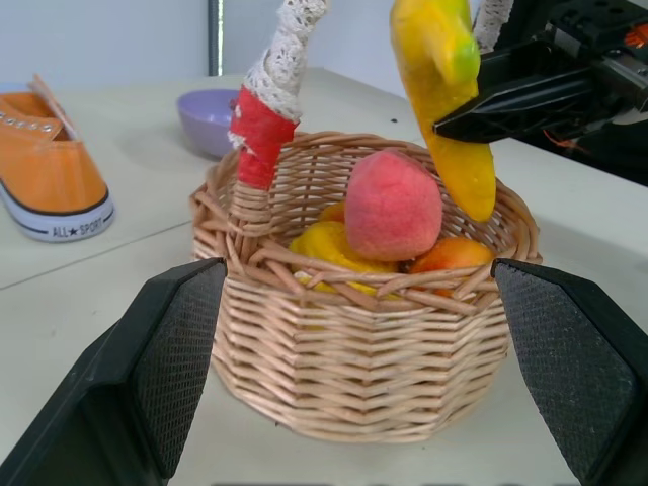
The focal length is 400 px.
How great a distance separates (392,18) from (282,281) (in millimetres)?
131

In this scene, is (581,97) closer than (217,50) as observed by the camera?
Yes

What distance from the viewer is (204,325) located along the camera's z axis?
0.087 meters

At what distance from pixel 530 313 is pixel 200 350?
7.1 cm

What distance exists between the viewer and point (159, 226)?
343mm

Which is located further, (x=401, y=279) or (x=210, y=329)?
(x=401, y=279)

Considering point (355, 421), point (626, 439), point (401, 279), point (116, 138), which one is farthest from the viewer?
point (116, 138)

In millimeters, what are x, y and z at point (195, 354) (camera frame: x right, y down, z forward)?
(-26, 22, 82)

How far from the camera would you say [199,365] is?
85 millimetres

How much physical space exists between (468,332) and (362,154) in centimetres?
18.0

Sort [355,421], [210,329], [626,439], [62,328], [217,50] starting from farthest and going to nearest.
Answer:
[217,50], [62,328], [355,421], [210,329], [626,439]

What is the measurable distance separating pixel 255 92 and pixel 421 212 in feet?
0.397

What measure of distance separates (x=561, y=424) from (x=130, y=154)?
463 mm

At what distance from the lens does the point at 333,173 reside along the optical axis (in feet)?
1.047

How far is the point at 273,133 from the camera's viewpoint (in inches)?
5.80

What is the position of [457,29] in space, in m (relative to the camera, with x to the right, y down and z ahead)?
(0.055, -0.090, 0.165)

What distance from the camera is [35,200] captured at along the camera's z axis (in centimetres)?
29.5

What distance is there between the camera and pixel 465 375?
0.189 m

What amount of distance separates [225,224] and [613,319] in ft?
0.478

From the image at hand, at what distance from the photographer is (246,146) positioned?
15.0 cm

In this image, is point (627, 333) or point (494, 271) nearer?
point (627, 333)

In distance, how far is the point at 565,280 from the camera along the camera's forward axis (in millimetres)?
77

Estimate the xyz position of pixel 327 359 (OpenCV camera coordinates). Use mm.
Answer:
(1, 50, 174)
